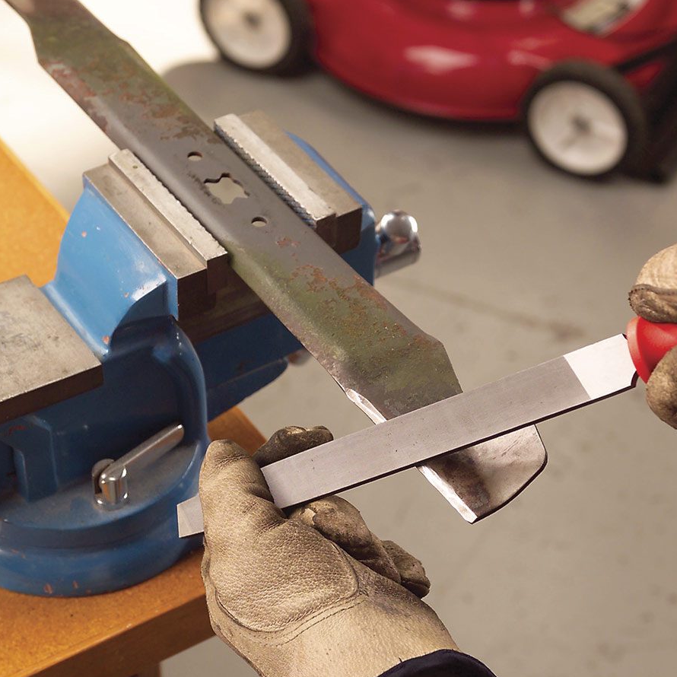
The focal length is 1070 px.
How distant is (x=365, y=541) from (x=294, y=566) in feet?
0.21

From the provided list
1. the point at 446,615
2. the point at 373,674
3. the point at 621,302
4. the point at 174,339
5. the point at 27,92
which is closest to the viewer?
the point at 373,674

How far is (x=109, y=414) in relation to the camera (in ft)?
2.83

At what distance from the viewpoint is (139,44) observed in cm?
278

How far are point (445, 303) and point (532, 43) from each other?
2.20ft

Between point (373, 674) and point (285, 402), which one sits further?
point (285, 402)

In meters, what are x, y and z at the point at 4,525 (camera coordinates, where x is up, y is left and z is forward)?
(-0.15, 0.27, 0.87)

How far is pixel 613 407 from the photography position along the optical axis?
2.04 m

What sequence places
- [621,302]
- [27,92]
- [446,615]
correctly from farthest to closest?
[27,92] > [621,302] > [446,615]

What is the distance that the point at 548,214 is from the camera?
237 centimetres

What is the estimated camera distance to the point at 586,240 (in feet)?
7.58

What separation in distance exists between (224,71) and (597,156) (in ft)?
3.12

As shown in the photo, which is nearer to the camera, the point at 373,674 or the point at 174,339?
the point at 373,674

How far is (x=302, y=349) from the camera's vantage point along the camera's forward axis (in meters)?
0.98

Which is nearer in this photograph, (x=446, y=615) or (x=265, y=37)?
(x=446, y=615)

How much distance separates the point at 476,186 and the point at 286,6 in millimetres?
614

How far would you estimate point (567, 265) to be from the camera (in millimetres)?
2261

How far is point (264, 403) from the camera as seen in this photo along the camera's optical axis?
6.58ft

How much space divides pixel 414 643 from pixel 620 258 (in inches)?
67.1

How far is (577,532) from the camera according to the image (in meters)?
1.83

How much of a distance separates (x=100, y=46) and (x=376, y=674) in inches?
23.9

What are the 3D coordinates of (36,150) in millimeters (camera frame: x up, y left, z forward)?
(426, 684, 2443)

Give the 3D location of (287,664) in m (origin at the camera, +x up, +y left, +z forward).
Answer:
(-0.22, 0.04, 0.73)
